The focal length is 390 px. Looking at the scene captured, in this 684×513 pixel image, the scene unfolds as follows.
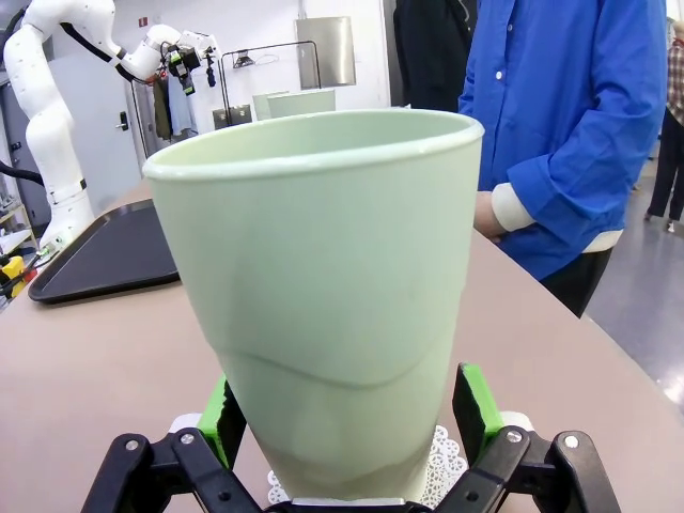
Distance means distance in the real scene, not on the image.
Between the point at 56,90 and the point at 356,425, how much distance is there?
3.501 ft

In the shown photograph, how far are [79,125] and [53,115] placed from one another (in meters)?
3.76

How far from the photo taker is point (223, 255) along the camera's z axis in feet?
0.21

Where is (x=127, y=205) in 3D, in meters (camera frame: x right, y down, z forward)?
(-0.406, -0.110, 0.634)

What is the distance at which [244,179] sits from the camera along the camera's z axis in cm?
5.4

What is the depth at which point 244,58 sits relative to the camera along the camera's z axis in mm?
3521

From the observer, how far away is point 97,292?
355 mm

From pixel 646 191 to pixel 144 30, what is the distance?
5701 mm

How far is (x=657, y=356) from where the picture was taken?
1.34 m

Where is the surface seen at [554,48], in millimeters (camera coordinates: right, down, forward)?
(297, -311, 441)

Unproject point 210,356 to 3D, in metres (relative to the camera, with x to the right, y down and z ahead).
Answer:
(-0.098, 0.065, 0.261)

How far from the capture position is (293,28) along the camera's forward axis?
3.54 m

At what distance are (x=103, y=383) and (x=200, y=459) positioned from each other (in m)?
0.21

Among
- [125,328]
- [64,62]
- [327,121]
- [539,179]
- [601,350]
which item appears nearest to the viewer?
[327,121]

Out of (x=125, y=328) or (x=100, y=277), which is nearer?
(x=125, y=328)

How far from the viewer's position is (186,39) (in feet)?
2.86

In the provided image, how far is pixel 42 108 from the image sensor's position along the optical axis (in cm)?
66.1

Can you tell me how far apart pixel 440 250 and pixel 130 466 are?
0.09m

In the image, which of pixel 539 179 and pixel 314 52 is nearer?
pixel 539 179

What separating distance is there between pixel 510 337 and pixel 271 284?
0.23 meters

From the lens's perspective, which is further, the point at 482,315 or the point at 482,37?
the point at 482,37

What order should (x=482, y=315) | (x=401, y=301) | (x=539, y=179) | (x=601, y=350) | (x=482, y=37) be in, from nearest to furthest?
(x=401, y=301) < (x=601, y=350) < (x=482, y=315) < (x=539, y=179) < (x=482, y=37)

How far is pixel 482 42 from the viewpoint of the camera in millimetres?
599
